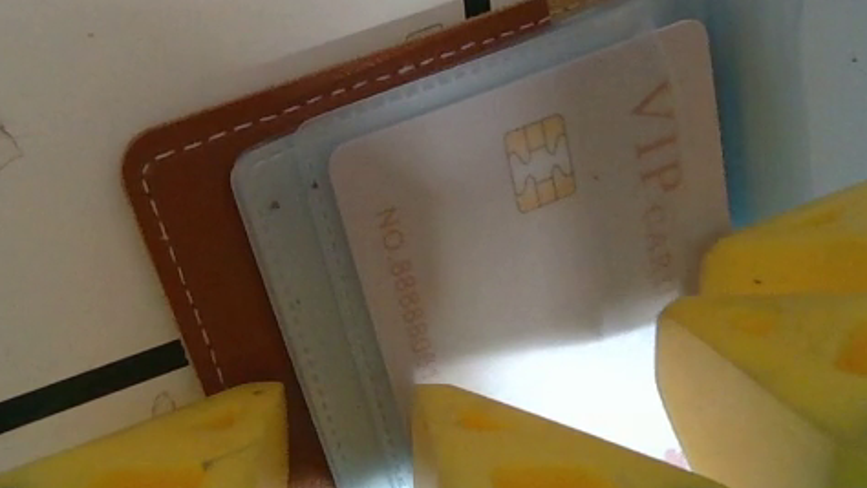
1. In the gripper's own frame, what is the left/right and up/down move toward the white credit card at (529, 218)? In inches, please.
Right by 0.9 inches, then up by 0.9 inches.
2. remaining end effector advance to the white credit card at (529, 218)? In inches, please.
Approximately 0.4 inches.
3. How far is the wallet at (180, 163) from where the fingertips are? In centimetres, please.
Approximately 4.0 centimetres.
